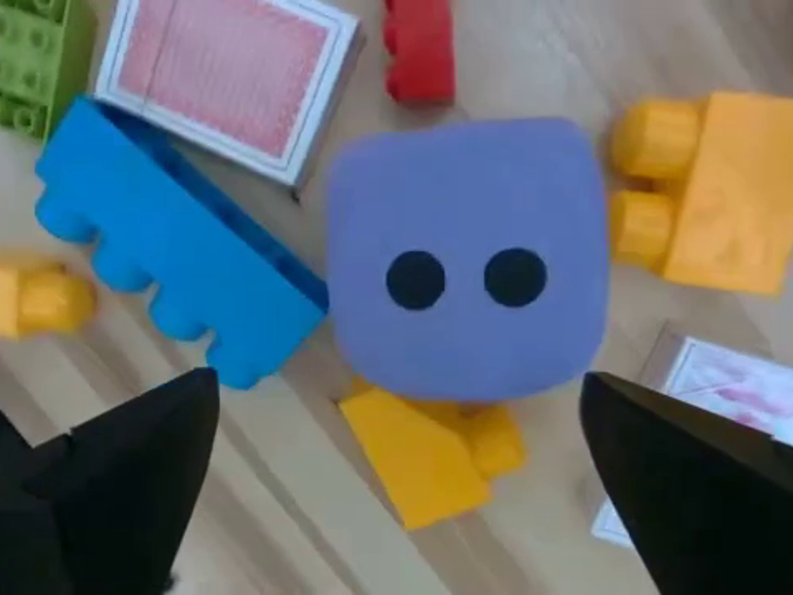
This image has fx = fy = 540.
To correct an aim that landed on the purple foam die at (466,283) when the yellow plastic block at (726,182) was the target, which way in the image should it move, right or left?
Right.
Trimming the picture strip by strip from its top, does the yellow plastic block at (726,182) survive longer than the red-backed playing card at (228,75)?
Yes.
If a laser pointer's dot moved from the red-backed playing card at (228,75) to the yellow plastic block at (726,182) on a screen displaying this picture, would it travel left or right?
Right.
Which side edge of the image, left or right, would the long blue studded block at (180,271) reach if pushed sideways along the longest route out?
Right.
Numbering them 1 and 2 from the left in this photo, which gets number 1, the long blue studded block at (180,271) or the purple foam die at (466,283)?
The long blue studded block.
